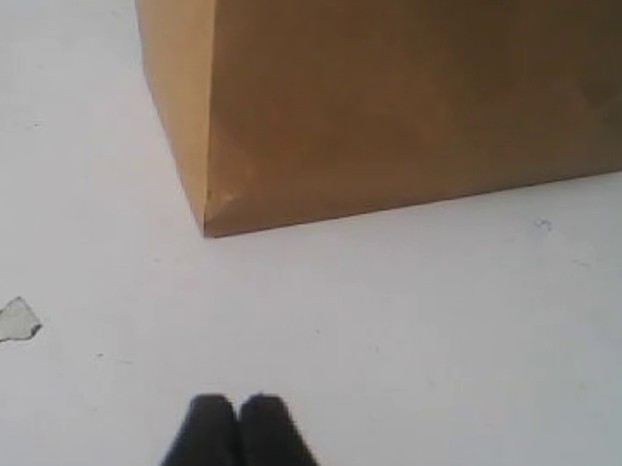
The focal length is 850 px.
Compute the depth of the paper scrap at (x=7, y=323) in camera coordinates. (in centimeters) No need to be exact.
Estimated at 30 cm.
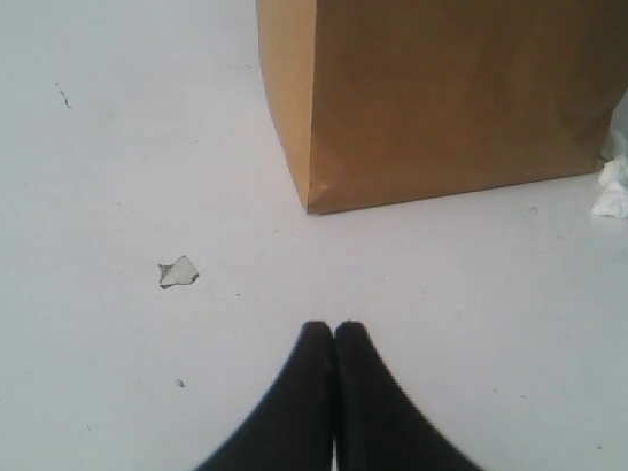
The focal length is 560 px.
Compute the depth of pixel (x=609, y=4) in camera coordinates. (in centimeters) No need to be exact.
Estimated at 29 cm.
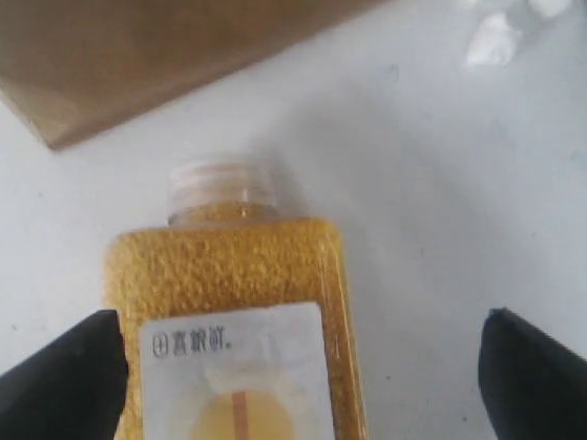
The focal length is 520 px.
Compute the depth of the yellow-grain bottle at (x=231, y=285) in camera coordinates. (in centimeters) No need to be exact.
Estimated at 17 cm.
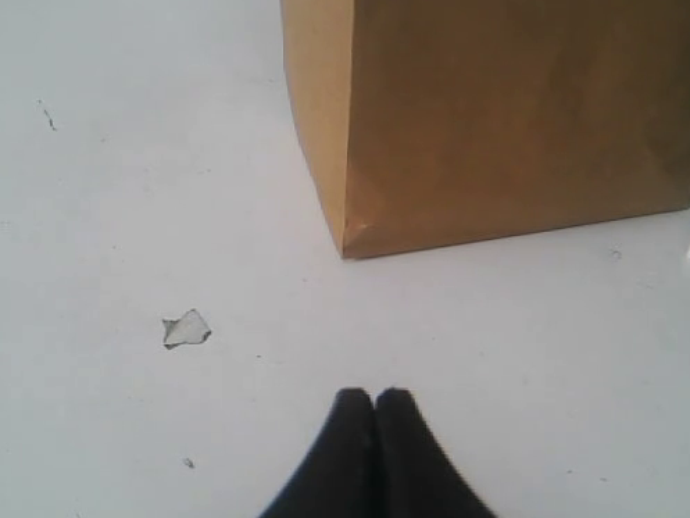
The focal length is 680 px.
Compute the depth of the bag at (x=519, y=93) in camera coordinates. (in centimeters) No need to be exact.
Estimated at 30 cm.
